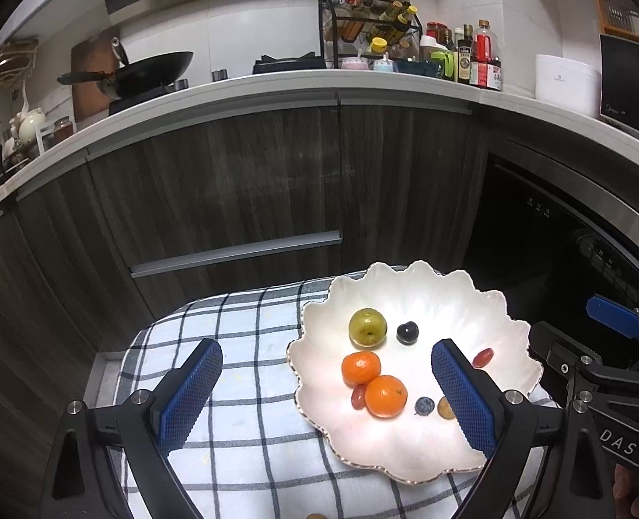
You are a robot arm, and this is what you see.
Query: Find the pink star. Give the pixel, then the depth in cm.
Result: no pink star in view
Query: Which is closer to the camera if you compare pixel (x=393, y=432) and the green plum?
Result: pixel (x=393, y=432)
Query: Give the pixel coordinates of the wok.
Result: (x=155, y=72)
Query: Estimate the distance from the camera to the white scalloped plate at (x=461, y=301).
Result: about 33 centimetres
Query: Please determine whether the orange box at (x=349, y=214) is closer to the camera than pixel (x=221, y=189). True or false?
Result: orange box not found
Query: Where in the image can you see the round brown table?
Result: no round brown table visible
Query: Locate the checked cloth with one point.
Result: (x=242, y=406)
